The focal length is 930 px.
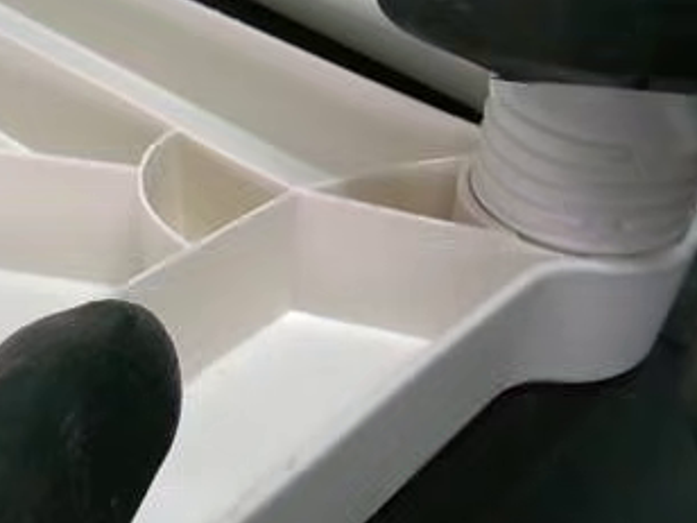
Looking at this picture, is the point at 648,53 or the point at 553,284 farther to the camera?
the point at 553,284

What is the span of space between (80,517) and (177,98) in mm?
207

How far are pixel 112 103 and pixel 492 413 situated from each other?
11.9 cm

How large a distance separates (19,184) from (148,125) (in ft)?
0.120

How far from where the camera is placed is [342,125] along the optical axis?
234mm

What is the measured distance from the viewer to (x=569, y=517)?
0.186 m

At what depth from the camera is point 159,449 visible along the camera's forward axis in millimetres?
92

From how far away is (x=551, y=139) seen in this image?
0.573ft

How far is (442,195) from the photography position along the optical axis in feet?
0.683

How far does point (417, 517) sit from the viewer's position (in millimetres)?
182

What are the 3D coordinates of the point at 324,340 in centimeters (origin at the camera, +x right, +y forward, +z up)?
(-0.5, 19.5, -1.7)

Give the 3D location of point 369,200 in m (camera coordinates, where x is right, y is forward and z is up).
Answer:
(0.005, 0.212, 0.014)

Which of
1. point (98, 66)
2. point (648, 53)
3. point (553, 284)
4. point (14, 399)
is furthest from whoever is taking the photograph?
point (98, 66)

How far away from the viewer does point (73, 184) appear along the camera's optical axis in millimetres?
199

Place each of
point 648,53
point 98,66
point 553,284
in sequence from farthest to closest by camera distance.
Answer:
point 98,66 → point 553,284 → point 648,53

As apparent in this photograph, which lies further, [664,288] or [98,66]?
[98,66]

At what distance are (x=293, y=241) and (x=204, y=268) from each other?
25 mm

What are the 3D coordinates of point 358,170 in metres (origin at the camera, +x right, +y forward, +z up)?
(0.003, 0.227, 0.022)

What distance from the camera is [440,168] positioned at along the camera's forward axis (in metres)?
0.209

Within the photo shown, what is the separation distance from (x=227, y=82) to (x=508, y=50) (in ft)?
0.414

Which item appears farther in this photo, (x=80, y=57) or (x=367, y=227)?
(x=80, y=57)

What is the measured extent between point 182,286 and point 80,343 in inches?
3.59

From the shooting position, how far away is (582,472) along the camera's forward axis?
196mm
